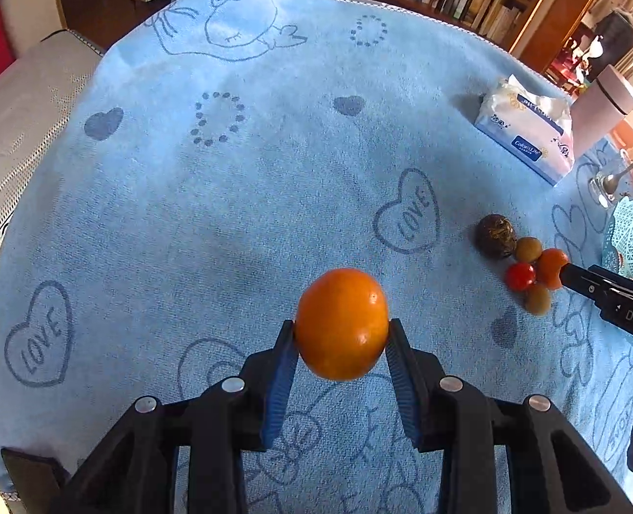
Q: Any idea how far the surface at (568, 69) is from the surface at (154, 115)?
[A] 190.2 in [B] 87.4 in [C] 59.3 in [D] 129.0 in
A: D
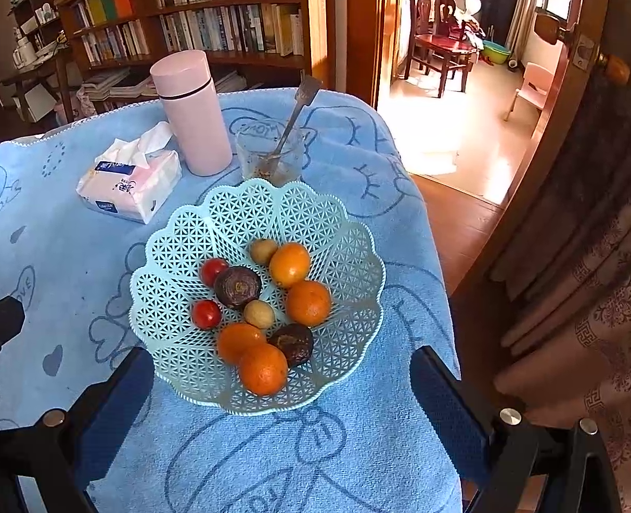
Q: Any idea how far the surface at (195, 37) is from the surface at (104, 106)?
[A] 19.5 in [B] 77.0 in [C] 38.7 in [D] 152.9 in
A: C
